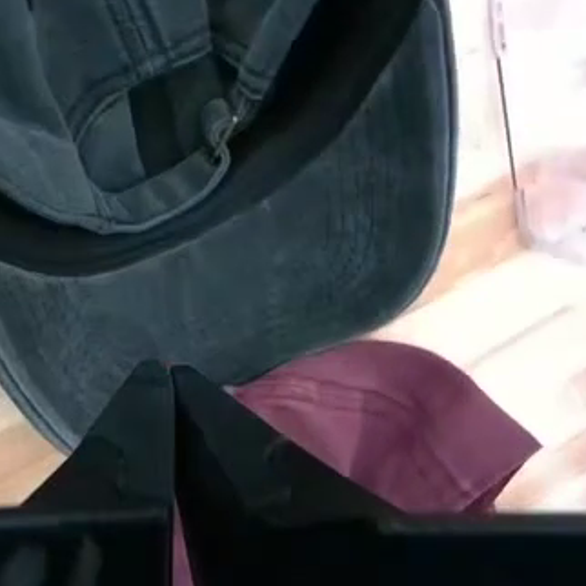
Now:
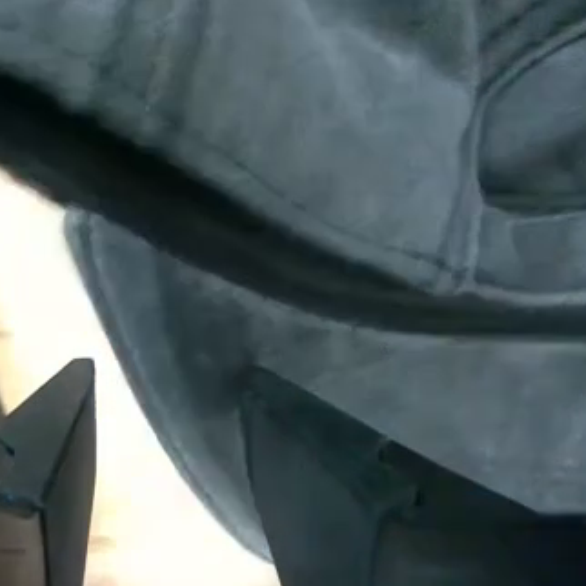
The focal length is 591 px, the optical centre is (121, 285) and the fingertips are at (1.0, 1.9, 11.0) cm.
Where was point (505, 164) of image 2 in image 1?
[97, 172]
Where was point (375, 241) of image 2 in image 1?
[71, 212]
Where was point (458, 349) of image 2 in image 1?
[121, 273]
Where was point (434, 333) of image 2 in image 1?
[108, 268]
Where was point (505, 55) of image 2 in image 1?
[76, 123]
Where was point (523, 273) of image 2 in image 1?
[130, 216]
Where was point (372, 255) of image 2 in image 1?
[72, 219]
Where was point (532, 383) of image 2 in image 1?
[159, 279]
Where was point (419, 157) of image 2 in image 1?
[69, 170]
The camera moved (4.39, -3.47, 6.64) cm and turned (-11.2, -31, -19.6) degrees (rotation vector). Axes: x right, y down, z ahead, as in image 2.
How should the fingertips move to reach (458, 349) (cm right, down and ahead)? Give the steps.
Match in image 1: (121, 273)
Lens distortion: small
With the camera's turn undone = (121, 273) rotated by (11.2, 31, 19.6) degrees = (503, 207)
Disparity in y = 207 - 349 = -142 px
Pixels from centre = 207 - 285 = -78 px
Depth = (focal length * move down - pixels from centre * move ahead) / disparity = (591 * (-3.47) - (-78) * 6.64) / (-142) = (-2050.77 - (-517.92)) / (-142) = -1532.85 / (-142) = 10.8 cm
Right of the camera = (x - centre x) * depth / focal length = (458 - 121) * 10.8 / 591 = 6.2 cm
Down from the camera = (y - centre y) * depth / focal length = (349 - 285) * 10.8 / 591 = 1.2 cm
From the fingertips = (right, down, depth) - fingertips = (6.2, 1.2, 10.8) - (1.0, 1.9, 11.0) = (5.2, -0.7, -0.2) cm
Would closing now pinch that exact spot? no
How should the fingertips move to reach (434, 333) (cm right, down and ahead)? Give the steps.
Match in image 1: (108, 268)
Lens distortion: small
With the camera's turn undone = (108, 268) rotated by (11.2, 31, 19.6) degrees = (488, 196)
Disparity in y = 196 - 333 = -137 px
Pixels from centre = 196 - 285 = -89 px
Depth = (focal length * move down - pixels from centre * move ahead) / disparity = (591 * (-3.47) - (-89) * 6.64) / (-137) = (-2050.77 - (-590.96)) / (-137) = -1459.81 / (-137) = 10.7 cm
Right of the camera = (x - centre x) * depth / focal length = (434 - 121) * 10.7 / 591 = 5.7 cm
Down from the camera = (y - centre y) * depth / focal length = (333 - 285) * 10.7 / 591 = 0.9 cm
From the fingertips = (right, down, depth) - fingertips = (5.7, 0.9, 10.7) - (1.0, 1.9, 11.0) = (4.7, -1.0, -0.3) cm
Would closing now pinch that exact spot? maybe
